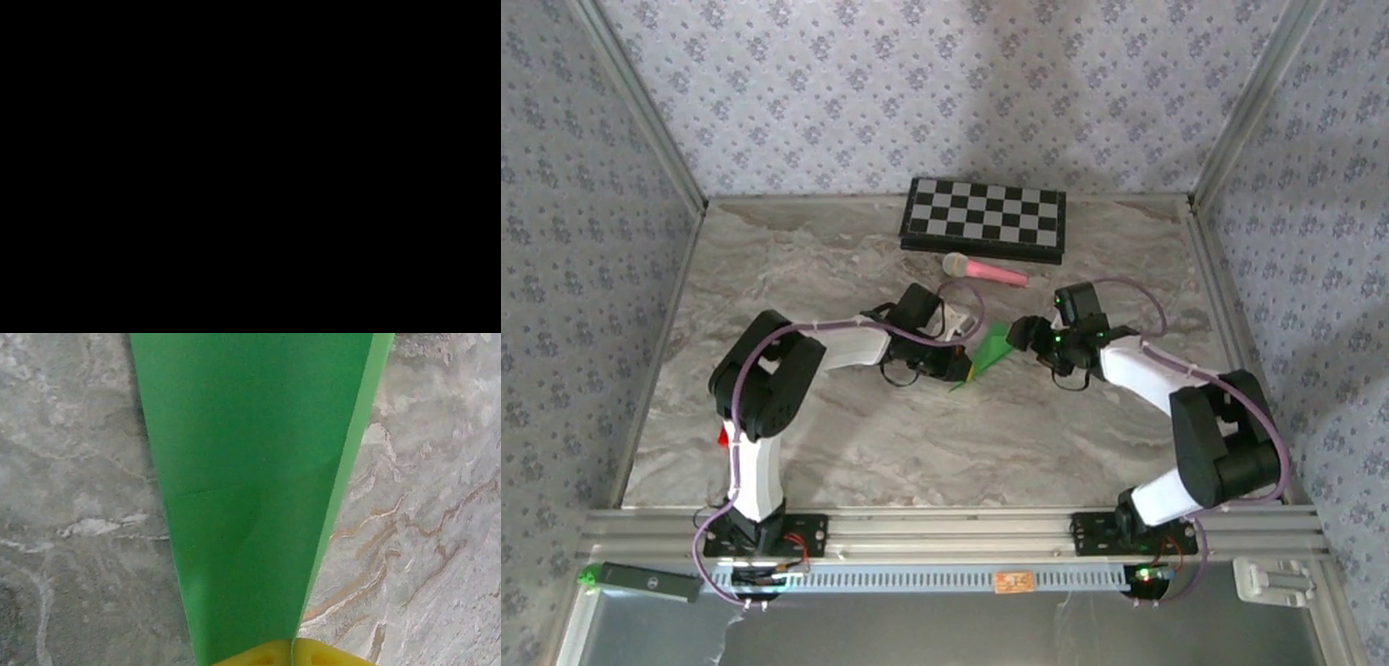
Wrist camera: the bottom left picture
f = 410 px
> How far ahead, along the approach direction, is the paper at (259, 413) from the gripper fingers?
About 2.2 cm along the axis.
